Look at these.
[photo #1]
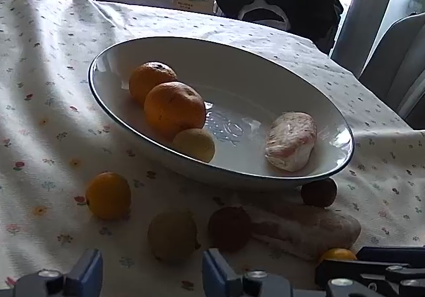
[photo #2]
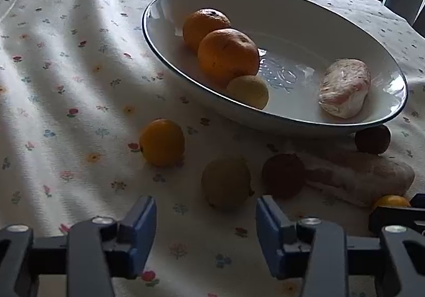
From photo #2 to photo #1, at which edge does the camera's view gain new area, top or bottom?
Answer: Top.
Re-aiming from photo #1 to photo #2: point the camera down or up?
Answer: Down.
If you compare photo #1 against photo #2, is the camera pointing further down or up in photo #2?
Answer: Down.
